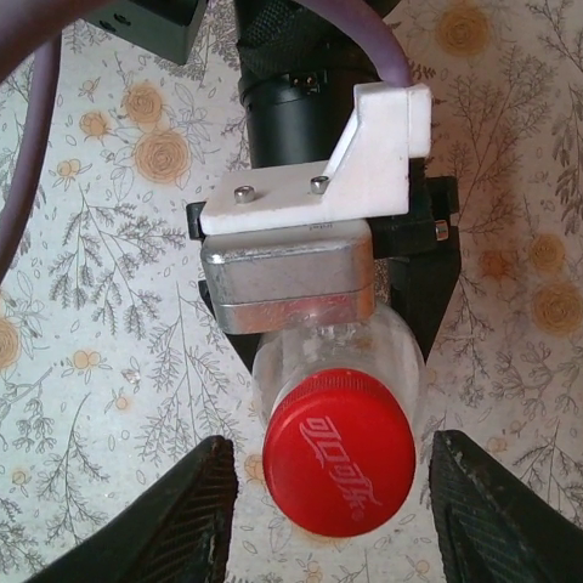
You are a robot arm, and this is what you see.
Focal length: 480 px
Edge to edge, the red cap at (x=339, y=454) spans 2.9 centimetres.
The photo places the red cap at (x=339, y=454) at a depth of 8.9 centimetres.
